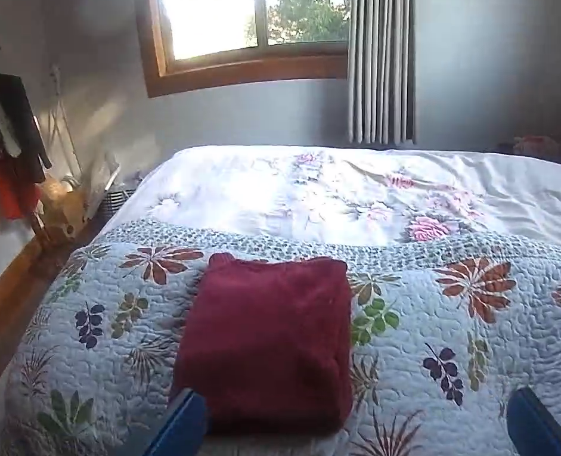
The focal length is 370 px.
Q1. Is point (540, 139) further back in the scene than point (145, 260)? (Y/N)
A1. Y

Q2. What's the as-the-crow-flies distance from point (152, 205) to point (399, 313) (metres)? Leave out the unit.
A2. 1.16

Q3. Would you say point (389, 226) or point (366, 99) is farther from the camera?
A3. point (366, 99)

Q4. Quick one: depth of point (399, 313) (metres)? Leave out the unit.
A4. 0.50

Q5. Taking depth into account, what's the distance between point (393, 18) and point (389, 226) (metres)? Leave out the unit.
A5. 1.19

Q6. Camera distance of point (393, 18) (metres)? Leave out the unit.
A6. 1.56

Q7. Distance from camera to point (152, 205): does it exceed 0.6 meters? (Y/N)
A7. Y

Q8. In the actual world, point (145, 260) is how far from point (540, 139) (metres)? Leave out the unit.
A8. 1.95

